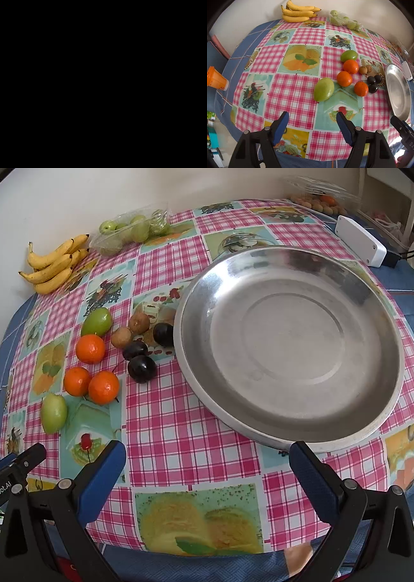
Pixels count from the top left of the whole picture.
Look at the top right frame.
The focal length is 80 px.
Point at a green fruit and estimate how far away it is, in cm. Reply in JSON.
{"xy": [323, 89], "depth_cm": 15.3}
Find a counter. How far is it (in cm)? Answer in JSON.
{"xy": [297, 88], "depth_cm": 18.9}
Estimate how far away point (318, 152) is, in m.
0.136
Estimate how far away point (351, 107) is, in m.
0.170
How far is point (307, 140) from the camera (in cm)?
14.8
